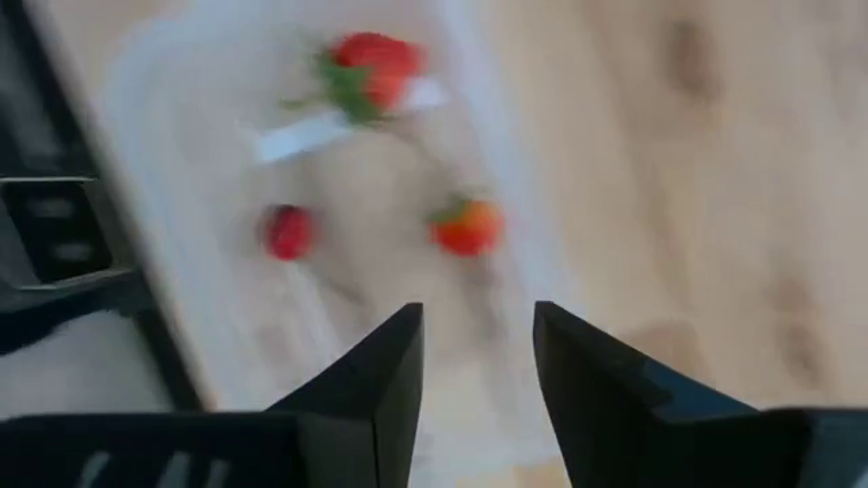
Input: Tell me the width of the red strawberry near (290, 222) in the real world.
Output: roughly 0.019 metres
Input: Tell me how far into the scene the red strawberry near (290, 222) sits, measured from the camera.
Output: Somewhere near 0.185 metres.
